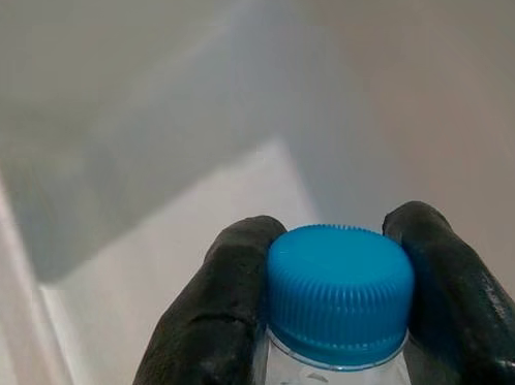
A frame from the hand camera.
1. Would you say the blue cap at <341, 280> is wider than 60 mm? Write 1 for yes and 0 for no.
0
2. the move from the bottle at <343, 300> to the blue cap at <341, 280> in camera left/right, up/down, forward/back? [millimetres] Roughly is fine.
0 to the left, 3 up, 2 forward
